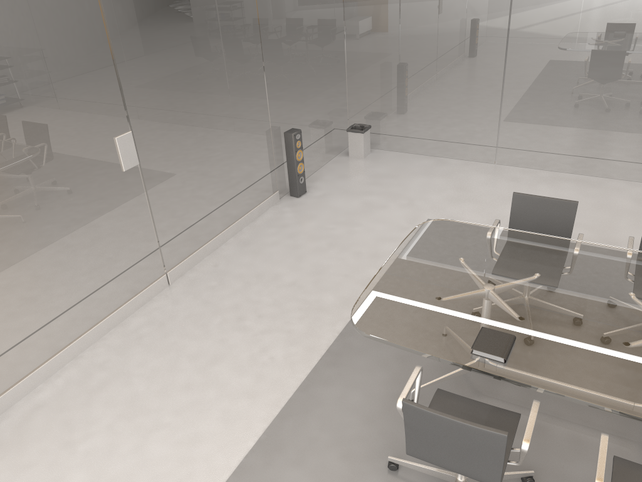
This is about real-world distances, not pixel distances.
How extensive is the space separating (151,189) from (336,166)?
9.28ft

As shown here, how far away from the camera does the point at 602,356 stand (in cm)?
252

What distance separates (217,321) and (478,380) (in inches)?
74.5

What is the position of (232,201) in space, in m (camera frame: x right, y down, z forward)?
(-0.82, -0.36, 5.14)

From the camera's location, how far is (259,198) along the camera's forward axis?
18.2 feet

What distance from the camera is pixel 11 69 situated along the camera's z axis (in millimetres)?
3099

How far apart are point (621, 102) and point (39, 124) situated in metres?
5.12

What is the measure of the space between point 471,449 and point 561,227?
2.07 meters

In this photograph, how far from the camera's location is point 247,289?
14.6 ft

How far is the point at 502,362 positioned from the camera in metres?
2.53

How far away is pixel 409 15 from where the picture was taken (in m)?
6.03

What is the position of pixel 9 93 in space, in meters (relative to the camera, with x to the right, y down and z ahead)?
(-1.75, -0.83, 3.11)

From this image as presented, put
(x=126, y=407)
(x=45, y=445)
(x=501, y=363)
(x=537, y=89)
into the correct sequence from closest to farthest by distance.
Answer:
(x=501, y=363) → (x=45, y=445) → (x=126, y=407) → (x=537, y=89)

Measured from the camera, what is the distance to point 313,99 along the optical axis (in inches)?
241

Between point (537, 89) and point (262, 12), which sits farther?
point (537, 89)

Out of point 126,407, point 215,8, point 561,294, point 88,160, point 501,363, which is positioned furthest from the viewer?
point 215,8

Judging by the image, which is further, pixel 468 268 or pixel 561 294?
pixel 468 268

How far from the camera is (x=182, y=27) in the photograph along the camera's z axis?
165 inches

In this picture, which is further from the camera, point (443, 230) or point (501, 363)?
point (443, 230)

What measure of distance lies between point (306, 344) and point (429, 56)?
3.80m

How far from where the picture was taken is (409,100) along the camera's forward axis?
255 inches

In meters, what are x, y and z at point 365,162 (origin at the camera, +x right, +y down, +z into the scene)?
(0.53, -0.93, 6.63)

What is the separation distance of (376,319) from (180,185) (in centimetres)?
232
